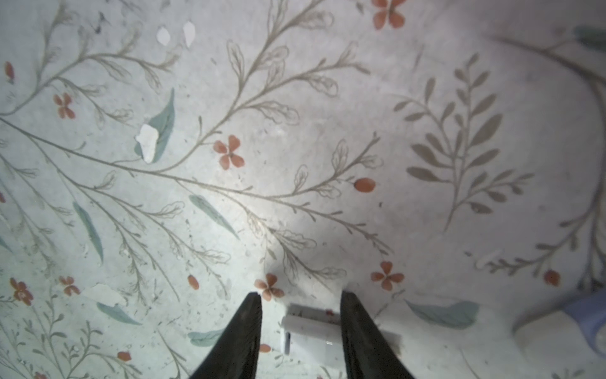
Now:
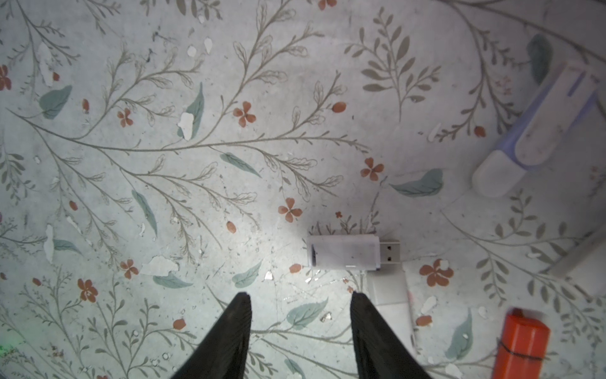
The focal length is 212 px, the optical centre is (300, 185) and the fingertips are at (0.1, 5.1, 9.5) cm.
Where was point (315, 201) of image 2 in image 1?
[303, 288]
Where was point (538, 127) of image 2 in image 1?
out of view
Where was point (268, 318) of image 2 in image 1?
out of view
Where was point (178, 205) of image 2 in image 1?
[130, 237]
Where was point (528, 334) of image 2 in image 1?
out of view
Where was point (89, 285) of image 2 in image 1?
[23, 287]
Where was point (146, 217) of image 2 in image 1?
[90, 238]
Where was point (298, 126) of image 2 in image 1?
[301, 192]
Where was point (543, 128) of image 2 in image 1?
out of view
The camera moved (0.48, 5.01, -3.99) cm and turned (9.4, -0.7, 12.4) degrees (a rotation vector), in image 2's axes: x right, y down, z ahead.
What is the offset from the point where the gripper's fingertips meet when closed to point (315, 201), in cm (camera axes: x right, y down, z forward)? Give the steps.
Same point in image 1: (303, 288)
Lens distortion: small
Corrected for the turn = (303, 288) rotated by (-9.4, 0.7, -12.4) degrees = (334, 331)
Parallax in y = 331 - 201 = 130 px
Pixels from centre = 331 - 185 = 146 px
Depth = (focal length × move down - pixels from centre × move ahead) / parallax = (212 × 5.01 - 146 × (-3.99)) / 130 = (1062.12 - (-582.54)) / 130 = 1644.66 / 130 = 12.7 cm
Right of the camera = (x - centre x) × depth / focal length = (315 - 300) × 12.7 / 212 = 0.9 cm
Down from the camera = (y - centre y) × depth / focal length = (201 - 185) × 12.7 / 212 = 1.0 cm
From the fingertips = (right, down, depth) - fingertips = (0.9, 1.0, 12.7) - (0.1, 5.1, 9.5) = (0.8, -4.1, 3.2) cm
Would closing now pinch that exact spot? no
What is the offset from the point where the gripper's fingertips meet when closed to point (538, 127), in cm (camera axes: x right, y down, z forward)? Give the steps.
Same point in image 1: out of view, so can't triangulate
Depth ≈ 9.9 cm
Right of the camera ≈ 11.2 cm
Down from the camera ≈ -2.6 cm
From the fingertips = (right, down, depth) - fingertips = (11.2, -2.6, 9.9) - (0.1, 5.1, 9.5) = (11.1, -7.7, 0.4) cm
Would closing now pinch that exact spot? no
